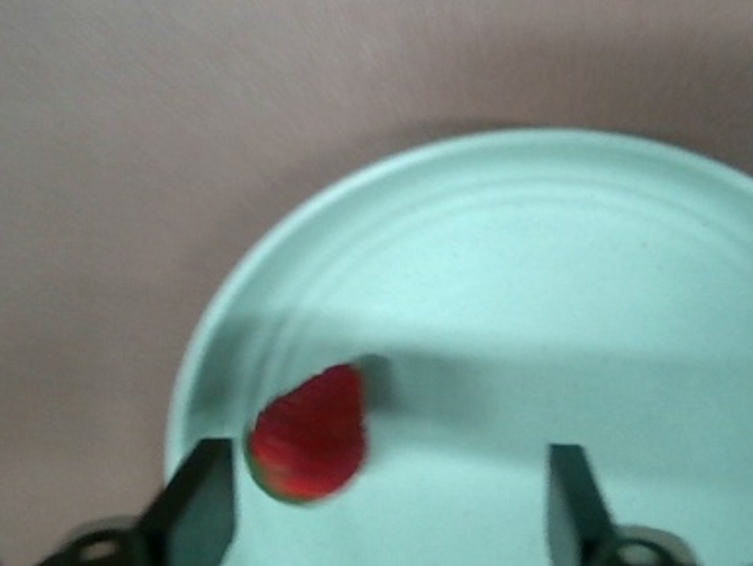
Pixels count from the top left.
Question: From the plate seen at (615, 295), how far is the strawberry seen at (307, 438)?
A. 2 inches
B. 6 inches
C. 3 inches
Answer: C. 3 inches

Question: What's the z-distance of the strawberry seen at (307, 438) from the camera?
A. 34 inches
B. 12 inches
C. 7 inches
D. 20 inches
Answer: C. 7 inches

